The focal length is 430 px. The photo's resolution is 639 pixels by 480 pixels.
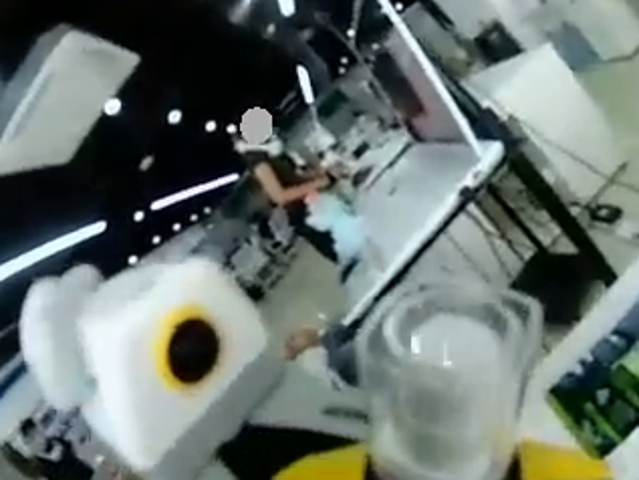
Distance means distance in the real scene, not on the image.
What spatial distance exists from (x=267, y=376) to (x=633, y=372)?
1.032ft

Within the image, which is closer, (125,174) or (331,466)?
(331,466)

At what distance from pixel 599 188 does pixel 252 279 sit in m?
5.008

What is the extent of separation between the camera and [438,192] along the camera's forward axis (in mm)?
467

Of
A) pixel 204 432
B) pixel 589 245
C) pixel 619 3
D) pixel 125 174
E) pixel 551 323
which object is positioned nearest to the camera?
pixel 204 432

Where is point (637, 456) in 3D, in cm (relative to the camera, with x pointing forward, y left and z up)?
(21.8, -22.7, -16.7)

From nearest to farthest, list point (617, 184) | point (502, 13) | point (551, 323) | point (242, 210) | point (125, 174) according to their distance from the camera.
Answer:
point (551, 323)
point (617, 184)
point (502, 13)
point (125, 174)
point (242, 210)

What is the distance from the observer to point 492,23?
3610 millimetres

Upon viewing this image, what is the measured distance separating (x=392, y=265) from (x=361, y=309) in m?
0.058

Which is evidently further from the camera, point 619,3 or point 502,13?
point 502,13

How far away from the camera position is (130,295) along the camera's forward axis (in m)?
0.130

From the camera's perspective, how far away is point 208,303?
0.137m

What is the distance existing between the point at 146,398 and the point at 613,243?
1.776 metres

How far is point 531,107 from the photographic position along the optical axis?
1.595 metres

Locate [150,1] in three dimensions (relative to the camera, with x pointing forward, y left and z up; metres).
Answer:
(2.407, 1.279, 1.586)

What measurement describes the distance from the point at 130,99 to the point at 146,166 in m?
1.260

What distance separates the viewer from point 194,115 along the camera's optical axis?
14.388ft

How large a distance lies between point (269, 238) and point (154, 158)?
2211 mm

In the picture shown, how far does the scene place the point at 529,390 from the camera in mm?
372

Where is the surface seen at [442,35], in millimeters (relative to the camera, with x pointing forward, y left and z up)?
(4519, -1331, 2491)

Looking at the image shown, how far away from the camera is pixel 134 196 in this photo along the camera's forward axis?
15.346ft

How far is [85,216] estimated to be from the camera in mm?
4064

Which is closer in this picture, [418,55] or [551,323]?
[418,55]
